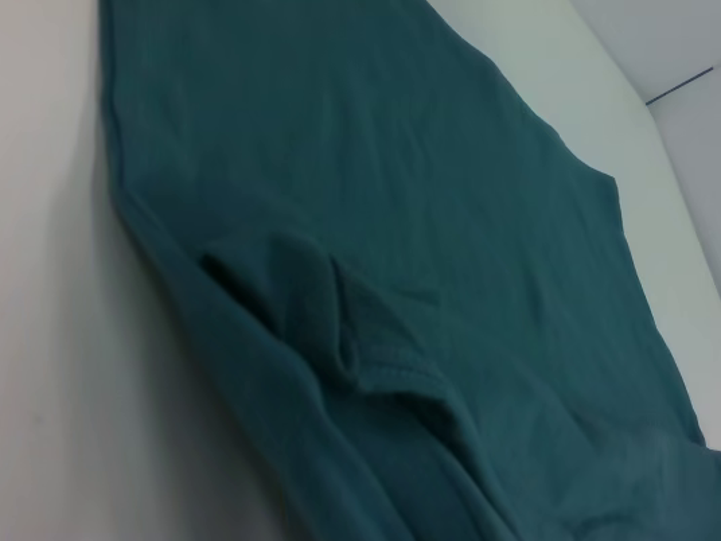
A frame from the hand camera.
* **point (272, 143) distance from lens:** 30.6 cm
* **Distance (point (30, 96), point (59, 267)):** 5.1 cm
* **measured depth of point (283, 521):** 23.0 cm
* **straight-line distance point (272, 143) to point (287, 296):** 7.9 cm
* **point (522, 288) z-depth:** 45.2 cm
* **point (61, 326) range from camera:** 19.7 cm
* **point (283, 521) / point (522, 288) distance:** 25.5 cm
